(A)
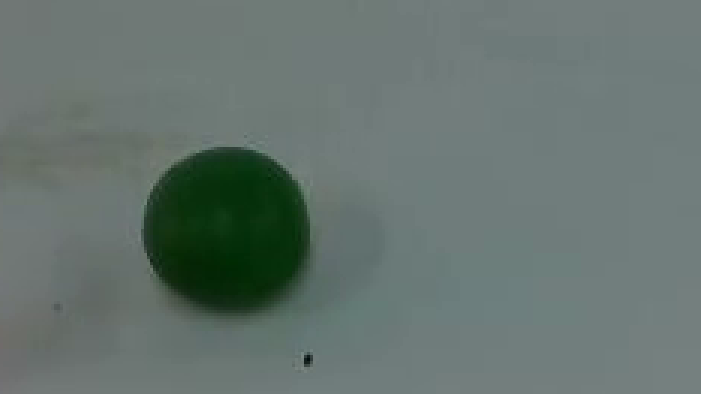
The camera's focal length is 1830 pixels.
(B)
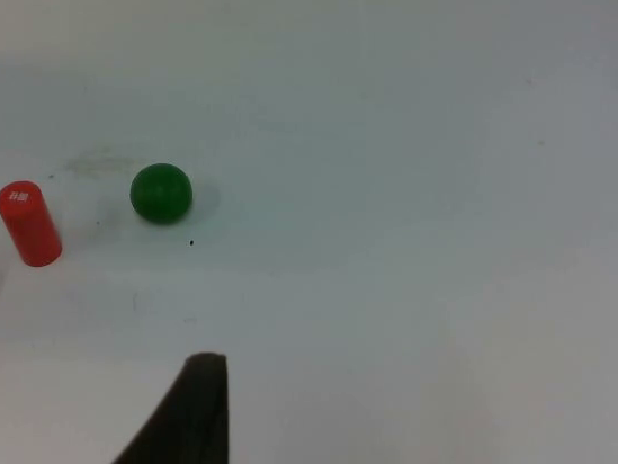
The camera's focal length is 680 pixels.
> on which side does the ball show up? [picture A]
left
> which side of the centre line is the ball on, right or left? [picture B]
left
